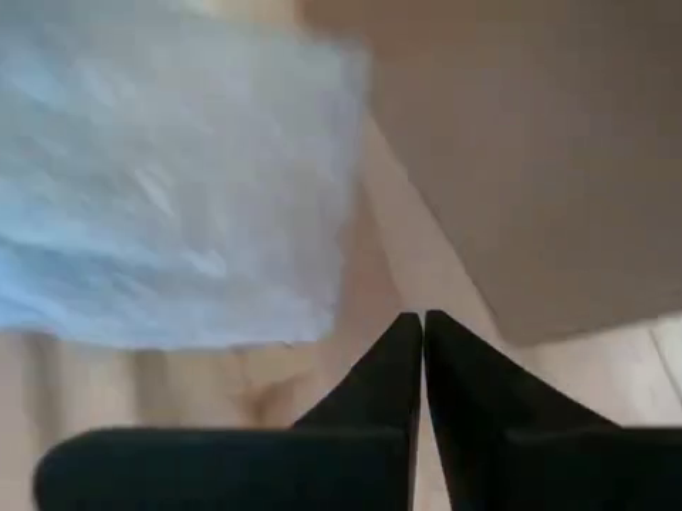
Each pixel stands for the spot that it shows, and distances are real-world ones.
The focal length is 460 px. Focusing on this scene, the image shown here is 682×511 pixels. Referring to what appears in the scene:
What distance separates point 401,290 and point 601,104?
0.403 ft

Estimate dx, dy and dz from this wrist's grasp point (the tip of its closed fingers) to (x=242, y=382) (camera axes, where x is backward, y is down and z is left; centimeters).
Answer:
(-9.2, 3.5, 6.2)

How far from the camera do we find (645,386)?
0.257 meters

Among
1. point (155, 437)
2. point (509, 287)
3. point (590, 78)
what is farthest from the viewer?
point (509, 287)

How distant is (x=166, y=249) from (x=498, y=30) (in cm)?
17.6

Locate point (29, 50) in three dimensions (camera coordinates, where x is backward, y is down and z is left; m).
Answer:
(-0.226, -0.095, 0.143)

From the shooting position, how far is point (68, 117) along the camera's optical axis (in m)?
0.221

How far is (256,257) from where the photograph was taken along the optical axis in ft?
0.725

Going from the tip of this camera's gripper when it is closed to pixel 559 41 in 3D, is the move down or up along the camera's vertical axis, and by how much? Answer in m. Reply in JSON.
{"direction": "up", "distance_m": 0.104}

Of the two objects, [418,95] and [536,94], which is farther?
[418,95]

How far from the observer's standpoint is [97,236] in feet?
0.675

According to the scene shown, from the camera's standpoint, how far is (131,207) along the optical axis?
214 millimetres

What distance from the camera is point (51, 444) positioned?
0.176m

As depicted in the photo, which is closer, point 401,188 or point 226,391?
point 226,391

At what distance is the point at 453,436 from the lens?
7.8 cm

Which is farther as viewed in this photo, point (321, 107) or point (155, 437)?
point (321, 107)

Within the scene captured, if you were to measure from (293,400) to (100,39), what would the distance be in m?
0.199

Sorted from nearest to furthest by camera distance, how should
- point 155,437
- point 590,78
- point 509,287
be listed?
point 155,437, point 590,78, point 509,287

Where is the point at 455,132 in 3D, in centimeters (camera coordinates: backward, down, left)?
(-23.4, -6.3, -5.9)

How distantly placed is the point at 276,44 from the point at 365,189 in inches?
3.93

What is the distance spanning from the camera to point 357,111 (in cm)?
26.7

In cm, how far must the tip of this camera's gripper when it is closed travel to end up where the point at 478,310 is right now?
14.7

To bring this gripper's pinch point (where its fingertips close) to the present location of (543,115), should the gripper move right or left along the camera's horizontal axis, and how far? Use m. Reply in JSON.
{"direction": "right", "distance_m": 0.066}

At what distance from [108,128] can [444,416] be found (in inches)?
8.18

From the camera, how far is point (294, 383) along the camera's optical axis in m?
0.205

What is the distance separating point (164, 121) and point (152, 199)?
4.2cm

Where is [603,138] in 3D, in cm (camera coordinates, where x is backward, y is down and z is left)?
(-17.1, -4.6, -10.3)
